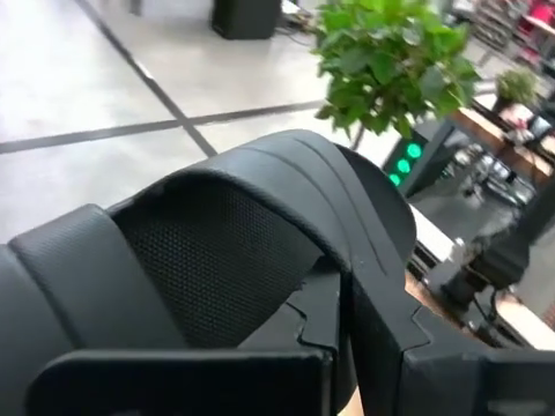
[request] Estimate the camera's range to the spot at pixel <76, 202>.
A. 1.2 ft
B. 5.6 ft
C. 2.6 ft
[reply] B. 5.6 ft
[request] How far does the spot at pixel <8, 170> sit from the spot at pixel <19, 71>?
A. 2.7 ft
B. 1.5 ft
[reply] A. 2.7 ft
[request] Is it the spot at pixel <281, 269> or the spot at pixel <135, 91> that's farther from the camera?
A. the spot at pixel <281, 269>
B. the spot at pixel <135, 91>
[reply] B. the spot at pixel <135, 91>
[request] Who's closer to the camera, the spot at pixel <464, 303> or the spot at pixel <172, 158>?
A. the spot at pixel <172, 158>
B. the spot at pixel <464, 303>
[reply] B. the spot at pixel <464, 303>
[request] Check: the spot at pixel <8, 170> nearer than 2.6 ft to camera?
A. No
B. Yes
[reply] A. No
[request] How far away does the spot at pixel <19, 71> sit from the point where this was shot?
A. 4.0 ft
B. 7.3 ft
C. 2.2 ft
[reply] B. 7.3 ft
